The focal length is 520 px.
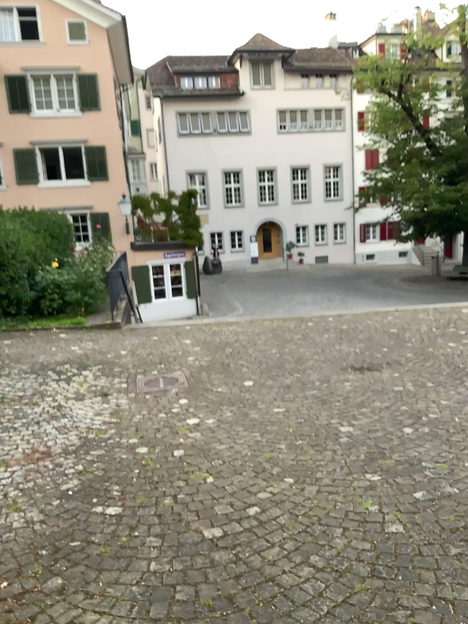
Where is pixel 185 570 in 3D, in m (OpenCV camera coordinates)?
(-0.24, 1.25, 2.52)

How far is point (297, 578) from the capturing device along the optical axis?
242 centimetres

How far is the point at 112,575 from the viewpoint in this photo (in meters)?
2.51

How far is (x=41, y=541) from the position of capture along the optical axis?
283 centimetres

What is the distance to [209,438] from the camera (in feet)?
13.9

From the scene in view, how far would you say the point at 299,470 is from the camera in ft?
11.6

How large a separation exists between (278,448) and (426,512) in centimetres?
127

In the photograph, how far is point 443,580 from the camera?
7.62 ft

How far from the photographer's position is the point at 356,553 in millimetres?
2564

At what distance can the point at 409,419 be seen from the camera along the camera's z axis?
171 inches

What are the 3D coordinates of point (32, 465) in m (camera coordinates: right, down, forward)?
(-1.49, 1.14, 3.83)

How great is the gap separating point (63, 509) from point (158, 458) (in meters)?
0.88

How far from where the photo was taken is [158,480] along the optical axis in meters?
3.52

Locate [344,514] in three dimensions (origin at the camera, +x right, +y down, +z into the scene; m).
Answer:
(0.61, 1.14, 2.93)

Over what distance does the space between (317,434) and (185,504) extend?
141cm
